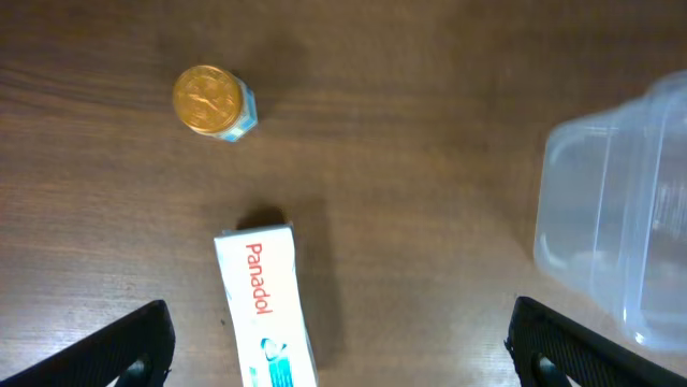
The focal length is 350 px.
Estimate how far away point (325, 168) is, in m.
0.257
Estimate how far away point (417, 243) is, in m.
0.263
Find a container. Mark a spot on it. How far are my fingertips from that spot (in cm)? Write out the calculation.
Where the fingertips would meet: at (341, 318), depth ≈ 9.5 cm
Container: at (213, 96), depth ≈ 20.0 cm
Ahead = object depth − fingertip depth = 20.0 − 9.5 = 10.5 cm
Right of the fingertips ≈ -7.5 cm
Down from the fingertips ≈ -9.0 cm
Distance = √(ahead² + right² + down²) = √(10.5² + (-7.5)² + (-9.0)²) = 15.7 cm
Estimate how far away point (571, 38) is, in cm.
25.8
